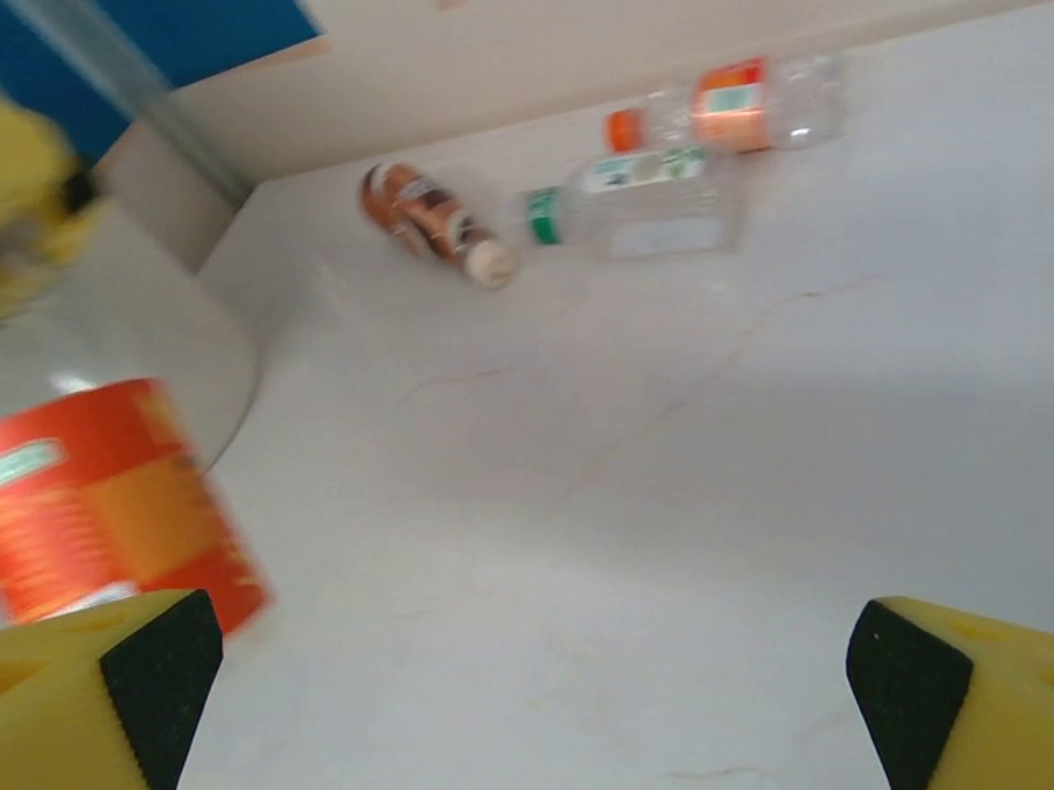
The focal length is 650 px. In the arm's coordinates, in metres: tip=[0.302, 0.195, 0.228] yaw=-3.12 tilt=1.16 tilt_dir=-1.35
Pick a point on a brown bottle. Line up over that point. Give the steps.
Brown bottle: at (433, 219)
Spot straight below the gripper: (763, 788)
Error right in the image: about -0.157 m
Error up in the image: about 0.372 m
Image right, in the arm's axes = (cos(yaw), sin(yaw)) = (cos(-3.12), sin(-3.12)) = (-1.000, -0.022)
Image up, in the arm's axes = (-sin(yaw), cos(yaw)) = (0.022, -1.000)
Move = error right * image right + error up * image up = -0.157 * (-1.000, -0.022) + 0.372 * (0.022, -1.000) = (0.165, -0.369) m
Target = tip + move = (0.302, 0.195) + (0.165, -0.369) = (0.467, -0.174) m
Distance to move = sqrt(0.165^2 + (-0.369)^2) = 0.404 m
Lined up before the move (within 0.02 m)? 0.404 >= 0.02, so no
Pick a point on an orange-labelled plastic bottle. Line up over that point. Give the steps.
Orange-labelled plastic bottle: at (116, 511)
Spot straight below the gripper: (763, 788)
Error right in the image: about -0.119 m
Error up in the image: about 0.045 m
Image right, in the arm's axes = (cos(yaw), sin(yaw)) = (cos(-3.12), sin(-3.12)) = (-1.000, -0.022)
Image up, in the arm's axes = (-sin(yaw), cos(yaw)) = (0.022, -1.000)
Move = error right * image right + error up * image up = -0.119 * (-1.000, -0.022) + 0.045 * (0.022, -1.000) = (0.120, -0.042) m
Target = tip + move = (0.302, 0.195) + (0.120, -0.042) = (0.422, 0.153) m
Distance to move = sqrt(0.120^2 + (-0.042)^2) = 0.127 m
Lined up before the move (within 0.02 m)? 0.127 >= 0.02, so no
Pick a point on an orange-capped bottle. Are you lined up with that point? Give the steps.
Orange-capped bottle: at (741, 102)
Spot straight below the gripper: (763, 788)
Error right in the image: about 0.071 m, after correcting for the viewing angle (in raw pixels, the point is left of the landing spot)
Error up in the image: about 0.363 m
Image right, in the arm's axes = (cos(yaw), sin(yaw)) = (cos(-3.12), sin(-3.12)) = (-1.000, -0.022)
Image up, in the arm's axes = (-sin(yaw), cos(yaw)) = (0.022, -1.000)
Move = error right * image right + error up * image up = 0.071 * (-1.000, -0.022) + 0.363 * (0.022, -1.000) = (-0.063, -0.365) m
Target = tip + move = (0.302, 0.195) + (-0.063, -0.365) = (0.239, -0.170) m
Distance to move = sqrt((-0.063)^2 + (-0.365)^2) = 0.370 m
Lined up (within 0.02 m)? 0.370 >= 0.02, so no
